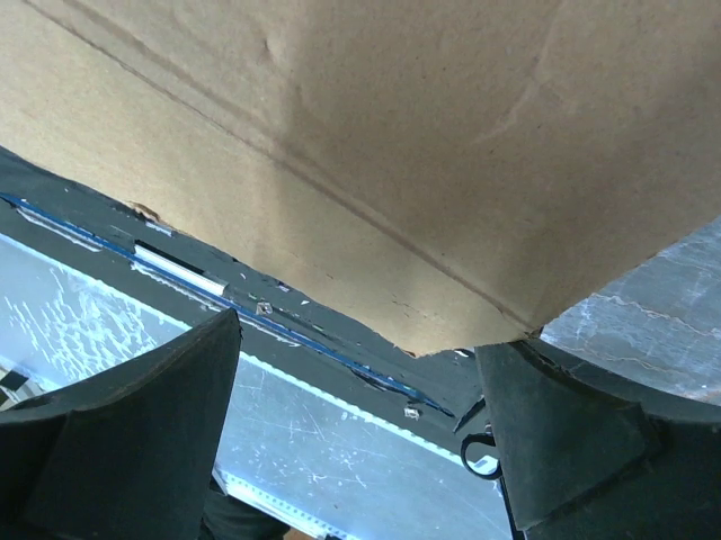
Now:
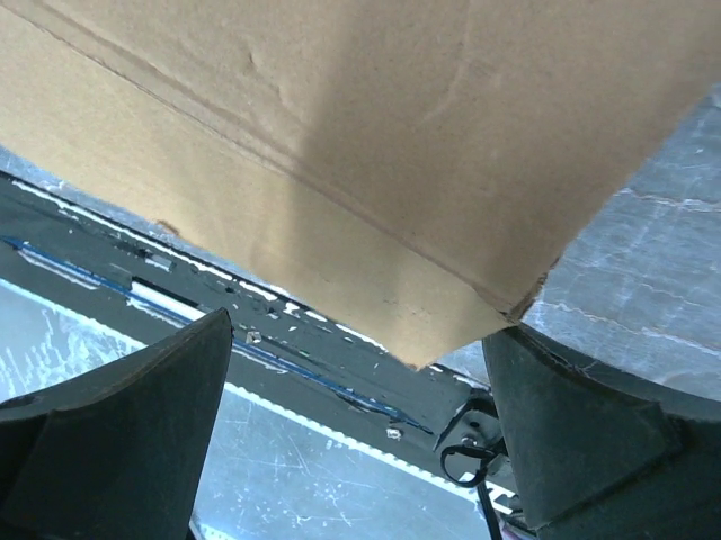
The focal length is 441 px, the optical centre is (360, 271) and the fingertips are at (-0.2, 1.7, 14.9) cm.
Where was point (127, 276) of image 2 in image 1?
[129, 239]
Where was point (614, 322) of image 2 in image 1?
[678, 320]
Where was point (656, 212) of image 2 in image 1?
out of view
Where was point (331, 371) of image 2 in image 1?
[347, 347]
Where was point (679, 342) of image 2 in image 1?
out of view
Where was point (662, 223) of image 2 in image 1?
out of view
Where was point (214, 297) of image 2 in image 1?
[220, 265]
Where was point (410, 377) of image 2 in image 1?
[431, 360]
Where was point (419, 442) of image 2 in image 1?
[439, 423]
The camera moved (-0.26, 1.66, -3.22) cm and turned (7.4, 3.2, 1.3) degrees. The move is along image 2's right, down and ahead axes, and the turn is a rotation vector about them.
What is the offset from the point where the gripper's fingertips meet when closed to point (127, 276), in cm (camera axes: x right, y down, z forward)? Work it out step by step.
Match in image 1: (129, 239)
Lens distortion: small
Corrected for the turn = (129, 239) rotated by (-7.4, -3.2, -1.3) degrees = (97, 302)
Shift in x = 97 - 127 = -30 px
Pixels from centre = 97 - 360 = -263 px
Depth = (focal length × move right - pixels from centre × move ahead) / shift = (441 × (-0.26) - (-263) × (-3.22)) / (-30) = (-114.66 - 846.86) / (-30) = -961.52 / (-30) = 32.1 cm
Right of the camera ≈ -17.1 cm
Down from the camera ≈ 0.3 cm
From the fingertips = (right, down, depth) - fingertips = (-17.1, 0.3, 32.1) - (-0.2, 1.7, 14.9) = (-16.9, -1.4, 17.2) cm
Between the fingers? no
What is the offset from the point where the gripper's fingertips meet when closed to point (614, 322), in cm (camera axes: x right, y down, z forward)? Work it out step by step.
Match in image 1: (678, 320)
Lens distortion: small
Corrected for the turn = (678, 320) rotated by (-7.4, -3.2, -1.3) degrees = (650, 369)
Shift in y = 369 - 322 = 47 px
Pixels from centre = 369 - 271 = 98 px
Depth = (focal length × move down - pixels from centre × move ahead) / shift = (441 × 1.66 - 98 × (-3.22)) / 47 = (732.06 - (-315.56)) / 47 = 1047.62 / 47 = 22.3 cm
Right of the camera ≈ 13.0 cm
Down from the camera ≈ 2.6 cm
From the fingertips = (right, down, depth) - fingertips = (13.0, 2.6, 22.3) - (-0.2, 1.7, 14.9) = (13.2, 0.9, 7.4) cm
Between the fingers? no
